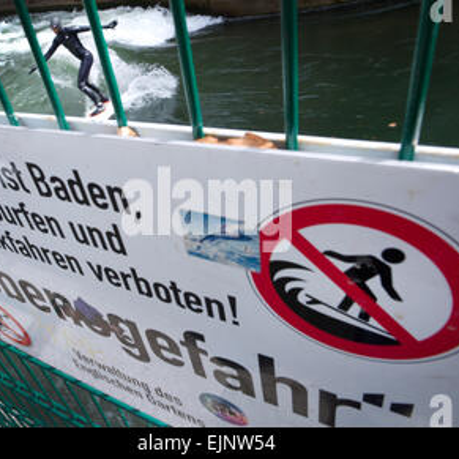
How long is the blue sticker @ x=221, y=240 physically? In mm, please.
It measures roughly 60mm.
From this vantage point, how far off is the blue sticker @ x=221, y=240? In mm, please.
That's 331mm.
